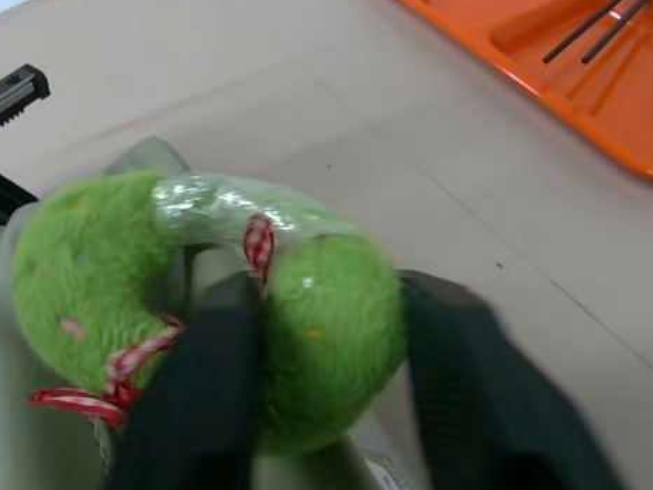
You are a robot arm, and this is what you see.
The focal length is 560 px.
Operator: Could you estimate how far the spot at pixel (x=113, y=128) is from the camera?
A: 41 cm
B: 24 cm
C: 14 cm
D: 71 cm
Robot: A: 41 cm
Operator: Between the spot at pixel (x=113, y=128) and the green plush keychain at pixel (x=110, y=289), what's the distance?
A: 35 cm
B: 76 cm
Robot: A: 35 cm
Operator: distance from camera to the green plush keychain at pixel (x=110, y=289)?
A: 10 cm
B: 6 cm
Robot: A: 10 cm
Operator: Depth difference? the spot at pixel (x=331, y=71) vs. the spot at pixel (x=390, y=166).
A: 2 cm
B: 7 cm
C: 3 cm
Robot: B: 7 cm
Operator: Checking: how far is the spot at pixel (x=449, y=23) from my camera right now?
A: 40 cm
B: 19 cm
Robot: A: 40 cm
Operator: How far back from the lens is the spot at pixel (x=284, y=35)?
A: 28 cm
B: 45 cm
Robot: B: 45 cm
Operator: distance from camera to the spot at pixel (x=16, y=376)?
A: 11 cm
B: 21 cm
C: 5 cm
D: 3 cm
Robot: A: 11 cm
Operator: Find the distance between the spot at pixel (x=284, y=35) and the spot at pixel (x=352, y=54).
A: 7 cm
B: 11 cm
Robot: A: 7 cm
